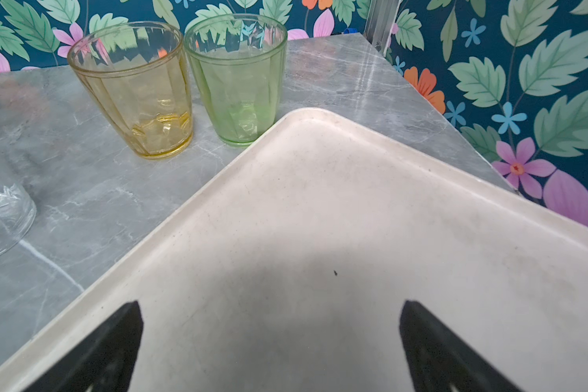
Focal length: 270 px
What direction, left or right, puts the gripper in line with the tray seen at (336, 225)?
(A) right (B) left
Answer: A
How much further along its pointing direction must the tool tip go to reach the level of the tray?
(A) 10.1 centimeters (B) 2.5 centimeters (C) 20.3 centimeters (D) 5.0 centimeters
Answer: A
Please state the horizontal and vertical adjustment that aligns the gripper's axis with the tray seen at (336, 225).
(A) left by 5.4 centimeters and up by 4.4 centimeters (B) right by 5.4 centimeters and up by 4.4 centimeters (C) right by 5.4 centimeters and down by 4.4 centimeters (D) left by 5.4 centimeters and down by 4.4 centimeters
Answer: C
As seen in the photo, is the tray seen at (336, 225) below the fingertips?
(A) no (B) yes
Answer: A
